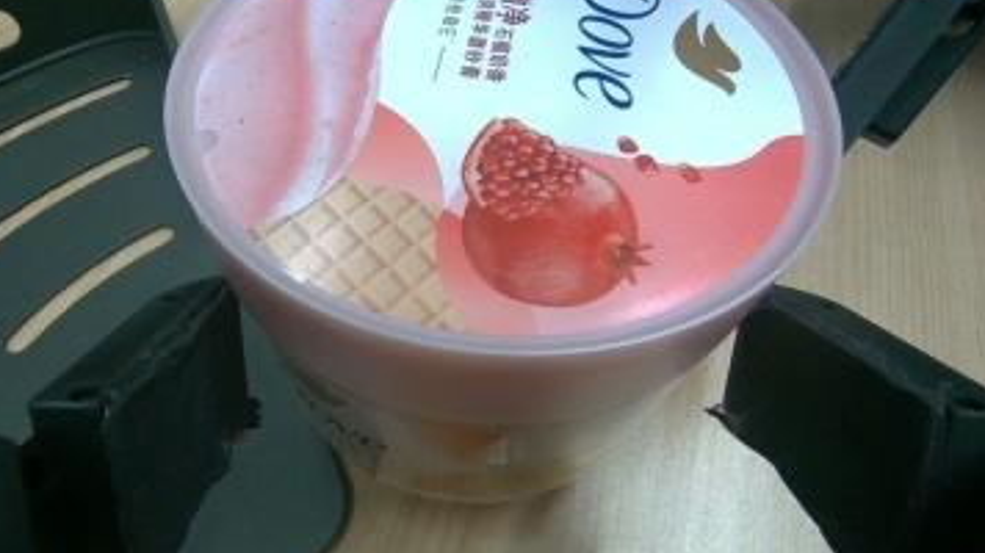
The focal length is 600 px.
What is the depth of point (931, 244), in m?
0.18
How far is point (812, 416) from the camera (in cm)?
7.3
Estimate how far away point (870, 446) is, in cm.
6.6
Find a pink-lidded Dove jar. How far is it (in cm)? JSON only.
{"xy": [507, 147], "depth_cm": 7.3}
